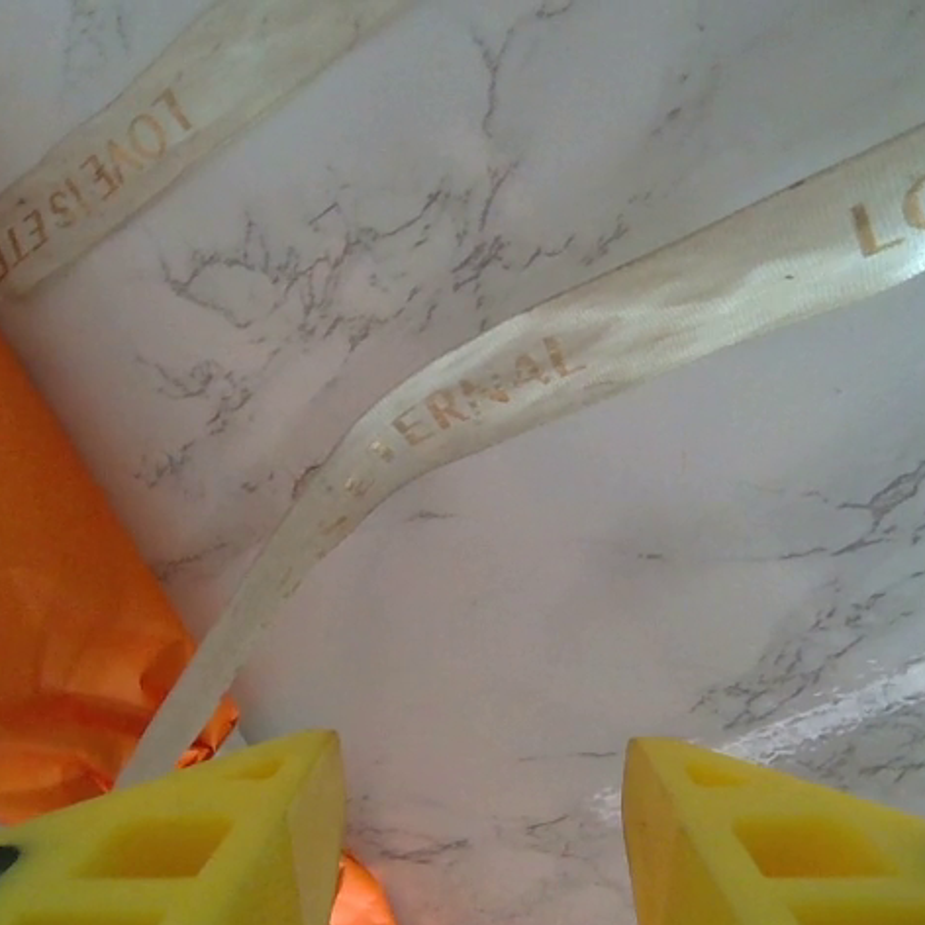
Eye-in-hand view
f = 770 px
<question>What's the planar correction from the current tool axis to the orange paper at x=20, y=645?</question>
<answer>10.6cm to the left / 3.6cm down</answer>
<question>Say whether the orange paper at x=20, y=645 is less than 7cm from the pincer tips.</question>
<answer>No</answer>
